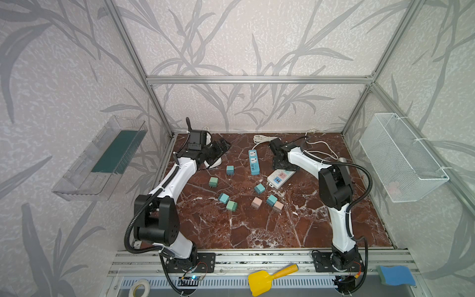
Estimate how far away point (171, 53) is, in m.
0.884
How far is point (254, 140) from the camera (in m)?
1.193
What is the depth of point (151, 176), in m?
1.062
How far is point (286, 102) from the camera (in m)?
1.115
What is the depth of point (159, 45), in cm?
85.2
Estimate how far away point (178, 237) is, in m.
0.562
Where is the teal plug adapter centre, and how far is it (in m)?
(260, 188), 0.959 m
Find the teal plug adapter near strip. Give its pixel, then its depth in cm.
(230, 170), 103.1 cm
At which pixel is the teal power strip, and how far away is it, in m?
(253, 158), 1.073 m
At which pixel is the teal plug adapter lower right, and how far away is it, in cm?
(272, 199), 91.8 cm
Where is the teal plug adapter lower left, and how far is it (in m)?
(224, 198), 0.925 m
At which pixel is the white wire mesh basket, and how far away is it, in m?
(410, 171), 0.630 m
